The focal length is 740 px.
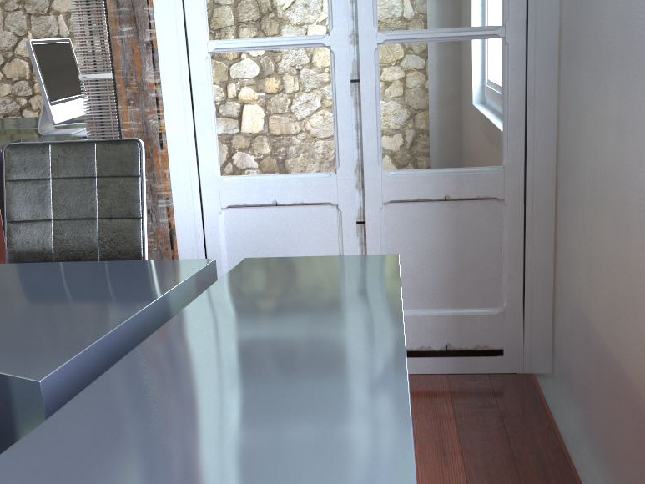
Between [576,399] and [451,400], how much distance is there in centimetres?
39

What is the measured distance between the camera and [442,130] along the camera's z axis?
94.3 inches

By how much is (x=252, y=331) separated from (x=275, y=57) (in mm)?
1233

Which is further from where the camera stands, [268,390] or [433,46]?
[433,46]

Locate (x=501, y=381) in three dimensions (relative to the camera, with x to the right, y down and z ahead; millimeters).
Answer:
(611, 474, 2553)

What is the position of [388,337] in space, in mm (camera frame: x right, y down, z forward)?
(119, 171, 1345)

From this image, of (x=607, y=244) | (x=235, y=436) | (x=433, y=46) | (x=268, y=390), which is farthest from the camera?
(x=433, y=46)

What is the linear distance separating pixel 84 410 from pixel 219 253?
143 centimetres

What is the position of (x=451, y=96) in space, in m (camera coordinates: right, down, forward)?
(0.42, -0.47, 2.36)

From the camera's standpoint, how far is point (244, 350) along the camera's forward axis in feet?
4.34

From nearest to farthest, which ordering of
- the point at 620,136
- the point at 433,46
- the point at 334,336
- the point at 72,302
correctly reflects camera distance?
the point at 334,336, the point at 72,302, the point at 620,136, the point at 433,46

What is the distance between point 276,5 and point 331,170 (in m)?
0.56

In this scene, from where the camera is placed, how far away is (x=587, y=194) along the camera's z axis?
6.70 feet

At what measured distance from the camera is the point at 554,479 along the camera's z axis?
2.02 meters

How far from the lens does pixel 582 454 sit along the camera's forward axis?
2152mm

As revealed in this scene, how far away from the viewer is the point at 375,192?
246 cm

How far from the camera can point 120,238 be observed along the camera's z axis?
85.4 inches

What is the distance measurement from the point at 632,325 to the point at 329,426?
37.8 inches

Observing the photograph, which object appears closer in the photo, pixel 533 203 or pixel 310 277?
pixel 310 277

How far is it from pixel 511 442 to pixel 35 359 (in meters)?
1.42

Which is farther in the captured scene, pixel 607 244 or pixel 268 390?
pixel 607 244

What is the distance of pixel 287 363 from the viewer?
127 centimetres

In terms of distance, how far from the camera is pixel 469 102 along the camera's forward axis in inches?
93.0
